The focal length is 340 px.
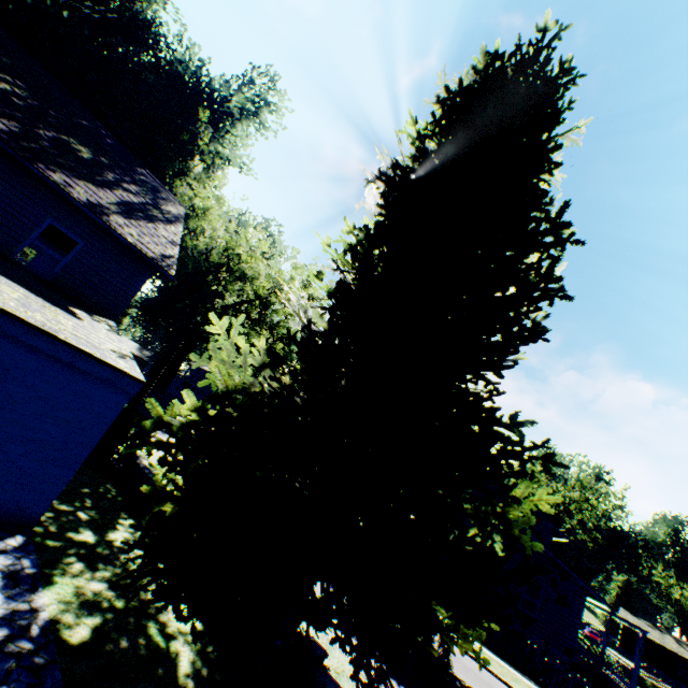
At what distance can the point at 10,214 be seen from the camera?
31.4 ft

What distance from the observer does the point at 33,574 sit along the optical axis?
227 inches

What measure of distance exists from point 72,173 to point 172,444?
10.6 metres

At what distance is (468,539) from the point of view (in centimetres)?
521

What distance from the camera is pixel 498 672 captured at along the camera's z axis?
13539mm

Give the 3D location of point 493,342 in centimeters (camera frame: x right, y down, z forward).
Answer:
(304, -3, 698)

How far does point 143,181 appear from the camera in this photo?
1516 cm

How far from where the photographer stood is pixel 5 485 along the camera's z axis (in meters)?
6.58

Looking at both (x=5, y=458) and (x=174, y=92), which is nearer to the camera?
(x=5, y=458)

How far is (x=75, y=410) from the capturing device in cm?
720

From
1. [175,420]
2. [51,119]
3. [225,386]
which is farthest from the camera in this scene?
[51,119]

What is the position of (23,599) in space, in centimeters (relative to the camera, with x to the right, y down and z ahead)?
(-484, 385, 519)

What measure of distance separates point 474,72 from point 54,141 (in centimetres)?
1270

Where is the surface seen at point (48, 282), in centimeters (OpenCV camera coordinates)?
(-890, -186, 1038)

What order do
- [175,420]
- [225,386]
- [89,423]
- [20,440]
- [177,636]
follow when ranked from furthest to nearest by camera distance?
[89,423] > [20,440] > [177,636] > [175,420] > [225,386]

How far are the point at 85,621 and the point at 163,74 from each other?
3465 cm

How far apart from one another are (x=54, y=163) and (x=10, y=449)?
28.6 feet

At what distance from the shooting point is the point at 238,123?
2803 centimetres

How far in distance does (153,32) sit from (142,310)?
39.0 metres

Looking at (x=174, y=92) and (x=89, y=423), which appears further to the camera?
(x=174, y=92)

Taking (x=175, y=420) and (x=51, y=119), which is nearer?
(x=175, y=420)

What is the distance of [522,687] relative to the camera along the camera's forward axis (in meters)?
13.4

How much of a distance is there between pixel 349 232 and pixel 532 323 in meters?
4.40
